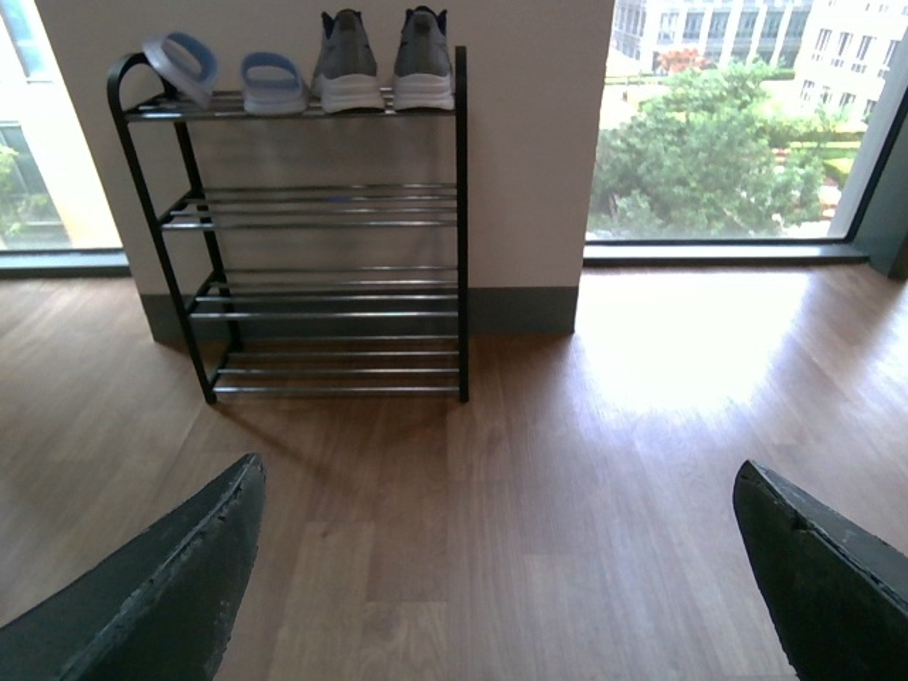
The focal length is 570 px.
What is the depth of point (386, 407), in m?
1.117
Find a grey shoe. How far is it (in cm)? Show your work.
Pixel: (423, 81)
Edge pixels: (397, 58), (449, 58)
Size in pixels = 449 - 397 = 52 px
True size ~ 7.6 cm
Distance = focal length * true size / size in pixels = 570 * 7.6 / 52 = 83.3 cm
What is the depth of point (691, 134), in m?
1.452
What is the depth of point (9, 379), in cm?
121.7
